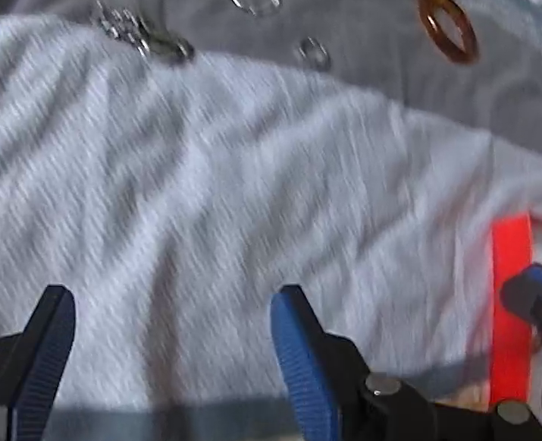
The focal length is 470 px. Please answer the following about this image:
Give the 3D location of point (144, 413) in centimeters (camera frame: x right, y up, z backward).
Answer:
(-4.9, -8.2, -17.9)

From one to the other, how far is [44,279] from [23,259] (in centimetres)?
1.2

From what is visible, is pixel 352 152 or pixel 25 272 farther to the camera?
pixel 352 152

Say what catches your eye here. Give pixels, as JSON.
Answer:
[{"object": "amber bangle", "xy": [449, 28]}, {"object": "small ring", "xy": [313, 52]}, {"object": "red-rimmed white tray", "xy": [505, 321]}]

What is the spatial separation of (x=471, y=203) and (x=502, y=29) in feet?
0.843

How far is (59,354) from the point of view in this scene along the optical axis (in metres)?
0.098

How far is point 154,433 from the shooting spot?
0.179 metres

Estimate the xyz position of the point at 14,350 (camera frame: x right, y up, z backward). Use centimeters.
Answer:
(-5.1, -2.8, -8.2)

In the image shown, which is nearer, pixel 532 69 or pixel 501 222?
pixel 501 222

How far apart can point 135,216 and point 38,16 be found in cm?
11.2

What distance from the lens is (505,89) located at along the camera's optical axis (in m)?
0.422

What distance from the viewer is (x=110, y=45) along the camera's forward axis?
0.209 metres

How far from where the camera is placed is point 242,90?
244 millimetres

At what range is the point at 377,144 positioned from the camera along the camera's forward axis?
0.961 ft

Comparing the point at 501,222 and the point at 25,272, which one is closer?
the point at 25,272

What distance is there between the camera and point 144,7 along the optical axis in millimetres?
225

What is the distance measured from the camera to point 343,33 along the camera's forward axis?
30.2 centimetres
